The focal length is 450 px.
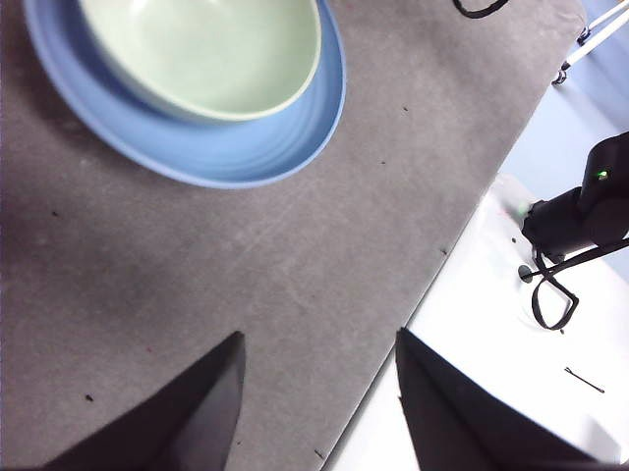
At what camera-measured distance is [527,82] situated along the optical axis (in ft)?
1.987

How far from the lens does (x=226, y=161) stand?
0.355m

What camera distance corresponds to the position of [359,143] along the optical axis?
43.9 cm

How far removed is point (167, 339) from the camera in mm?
304

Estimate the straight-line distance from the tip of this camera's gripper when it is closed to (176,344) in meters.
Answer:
0.212

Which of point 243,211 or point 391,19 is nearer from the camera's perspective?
point 243,211

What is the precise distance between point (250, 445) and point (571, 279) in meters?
0.398

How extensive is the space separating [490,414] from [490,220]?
0.435 metres

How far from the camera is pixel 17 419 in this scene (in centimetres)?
25.4

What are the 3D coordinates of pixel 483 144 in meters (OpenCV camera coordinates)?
(0.188, -0.107, 0.522)

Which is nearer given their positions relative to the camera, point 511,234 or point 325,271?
point 325,271

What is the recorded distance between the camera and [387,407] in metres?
0.359

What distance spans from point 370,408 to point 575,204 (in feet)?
0.913

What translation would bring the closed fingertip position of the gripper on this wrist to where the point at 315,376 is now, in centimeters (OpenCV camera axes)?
(-0.5, 7.8, 21.8)

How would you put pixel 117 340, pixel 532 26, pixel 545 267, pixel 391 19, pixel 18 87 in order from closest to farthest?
pixel 117 340 → pixel 18 87 → pixel 545 267 → pixel 391 19 → pixel 532 26

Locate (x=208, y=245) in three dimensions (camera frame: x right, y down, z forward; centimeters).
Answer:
(-8.6, 0.7, 33.8)

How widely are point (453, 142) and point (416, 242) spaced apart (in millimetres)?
144

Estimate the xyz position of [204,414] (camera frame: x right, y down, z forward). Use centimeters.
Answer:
(-2.3, 3.6, 9.0)

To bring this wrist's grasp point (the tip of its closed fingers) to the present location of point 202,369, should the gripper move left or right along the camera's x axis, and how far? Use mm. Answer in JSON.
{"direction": "left", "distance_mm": 27}

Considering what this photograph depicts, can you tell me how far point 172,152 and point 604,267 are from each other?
507mm

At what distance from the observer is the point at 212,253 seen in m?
0.337

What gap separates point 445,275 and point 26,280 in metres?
0.339

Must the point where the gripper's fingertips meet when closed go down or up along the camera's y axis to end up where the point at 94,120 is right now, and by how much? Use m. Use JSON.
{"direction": "up", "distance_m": 0.104}

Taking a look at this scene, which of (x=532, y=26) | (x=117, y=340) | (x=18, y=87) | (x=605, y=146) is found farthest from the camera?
(x=532, y=26)

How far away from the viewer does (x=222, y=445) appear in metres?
0.102

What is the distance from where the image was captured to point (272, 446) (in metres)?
0.311

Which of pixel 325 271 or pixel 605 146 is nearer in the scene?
pixel 325 271
